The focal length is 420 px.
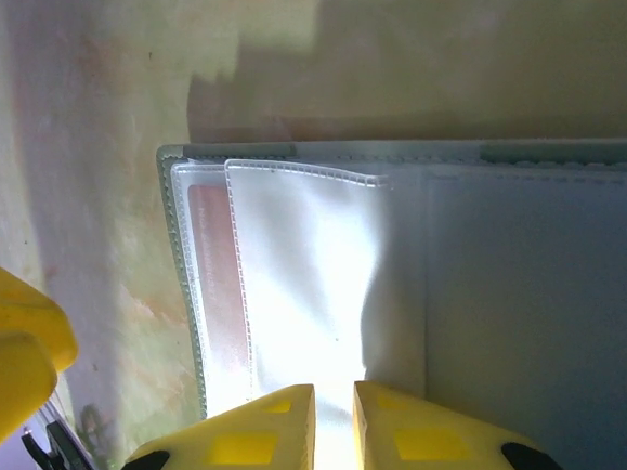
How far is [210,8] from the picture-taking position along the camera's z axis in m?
0.110

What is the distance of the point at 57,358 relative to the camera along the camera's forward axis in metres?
0.104

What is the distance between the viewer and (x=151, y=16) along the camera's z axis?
0.131 metres

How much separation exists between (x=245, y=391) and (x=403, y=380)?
60 millimetres

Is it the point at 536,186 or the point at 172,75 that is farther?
the point at 172,75

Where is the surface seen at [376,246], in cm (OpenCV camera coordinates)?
(1.2, 0.2, 7.9)

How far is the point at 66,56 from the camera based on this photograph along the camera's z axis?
0.187 m

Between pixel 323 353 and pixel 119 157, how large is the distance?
0.408 feet

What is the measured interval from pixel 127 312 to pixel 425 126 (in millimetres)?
182

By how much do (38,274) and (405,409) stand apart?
0.342 meters

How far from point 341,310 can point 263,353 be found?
0.035 meters

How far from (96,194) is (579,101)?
0.198 meters

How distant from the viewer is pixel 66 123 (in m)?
0.207

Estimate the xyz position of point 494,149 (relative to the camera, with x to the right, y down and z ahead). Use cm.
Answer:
(2.8, -1.3, 6.5)

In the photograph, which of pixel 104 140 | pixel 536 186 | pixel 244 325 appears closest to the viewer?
pixel 536 186

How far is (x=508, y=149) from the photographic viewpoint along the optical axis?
6.4 centimetres

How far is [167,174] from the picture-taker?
128 mm

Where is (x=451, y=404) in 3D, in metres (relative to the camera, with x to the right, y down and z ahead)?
(0.026, 0.032, 0.079)

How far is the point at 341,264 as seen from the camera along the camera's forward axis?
87 millimetres

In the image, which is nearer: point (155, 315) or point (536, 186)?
point (536, 186)

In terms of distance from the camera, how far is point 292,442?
0.065m

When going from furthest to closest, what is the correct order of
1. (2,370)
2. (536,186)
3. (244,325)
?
(244,325) > (2,370) > (536,186)

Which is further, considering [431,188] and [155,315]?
[155,315]
